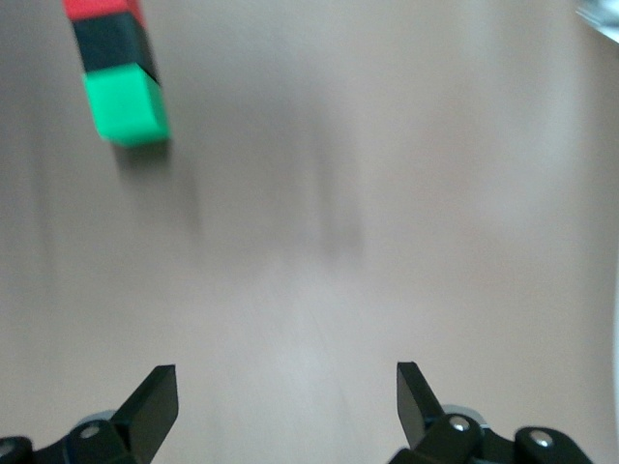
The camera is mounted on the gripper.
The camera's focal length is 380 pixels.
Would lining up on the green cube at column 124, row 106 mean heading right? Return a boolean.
false
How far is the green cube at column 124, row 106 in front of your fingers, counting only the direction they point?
About 2.9 in.
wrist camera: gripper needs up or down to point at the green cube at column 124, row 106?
Up from the camera's view.
